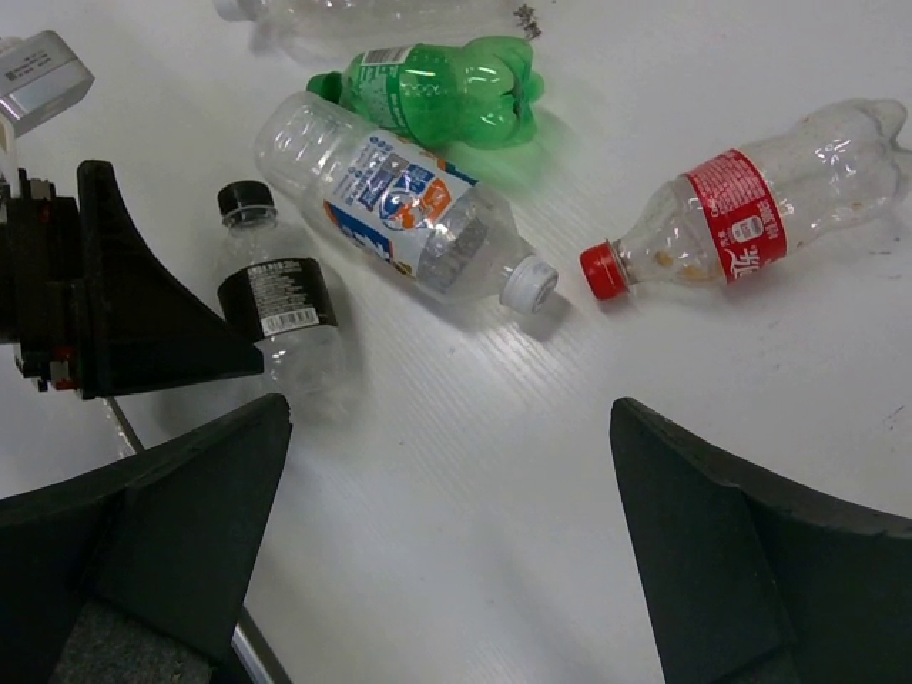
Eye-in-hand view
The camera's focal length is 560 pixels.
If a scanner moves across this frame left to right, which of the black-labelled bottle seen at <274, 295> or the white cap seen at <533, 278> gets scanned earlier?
the black-labelled bottle

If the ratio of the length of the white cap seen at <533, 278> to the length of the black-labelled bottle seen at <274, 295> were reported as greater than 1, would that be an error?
yes

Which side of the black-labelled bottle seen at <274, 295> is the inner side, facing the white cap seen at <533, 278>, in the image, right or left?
right

